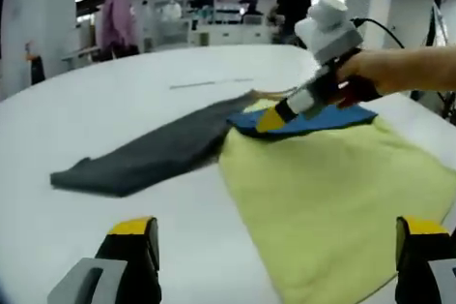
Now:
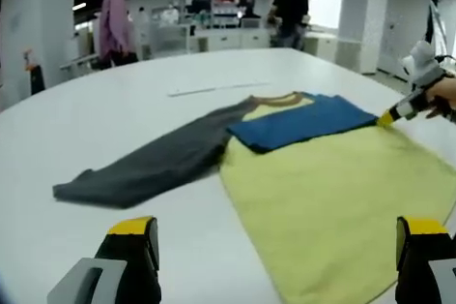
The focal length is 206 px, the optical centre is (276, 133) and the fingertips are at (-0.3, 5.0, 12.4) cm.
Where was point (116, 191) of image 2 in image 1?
[114, 179]
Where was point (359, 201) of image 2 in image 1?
[356, 196]
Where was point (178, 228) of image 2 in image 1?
[177, 217]
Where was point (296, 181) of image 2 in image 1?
[293, 174]
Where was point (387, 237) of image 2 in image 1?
[384, 234]
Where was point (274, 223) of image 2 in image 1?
[272, 214]
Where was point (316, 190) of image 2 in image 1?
[313, 183]
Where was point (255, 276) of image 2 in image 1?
[252, 268]
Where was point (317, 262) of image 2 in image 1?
[313, 256]
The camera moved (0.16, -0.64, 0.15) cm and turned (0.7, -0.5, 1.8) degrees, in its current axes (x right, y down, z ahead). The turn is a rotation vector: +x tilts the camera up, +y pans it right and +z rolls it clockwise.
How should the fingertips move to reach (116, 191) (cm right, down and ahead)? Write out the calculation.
Match in image 1: (114, 179)
Lens distortion: too large to triangulate
Estimated depth ~ 19.4 cm
Right of the camera ~ -20.3 cm
Down from the camera ~ 7.4 cm
From the fingertips = (right, down, depth) - fingertips = (-20.3, 7.4, 19.4) - (-0.3, 5.0, 12.4) = (-20.0, 2.4, 7.0) cm
Would closing now pinch that exact spot? no
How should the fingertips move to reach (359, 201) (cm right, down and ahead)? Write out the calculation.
Match in image 1: (356, 196)
Lens distortion: too large to triangulate
Estimated depth ~ 23.1 cm
Right of the camera ~ 10.4 cm
Down from the camera ~ 8.5 cm
From the fingertips = (right, down, depth) - fingertips = (10.4, 8.5, 23.1) - (-0.3, 5.0, 12.4) = (10.7, 3.5, 10.7) cm
Would closing now pinch that exact spot? no
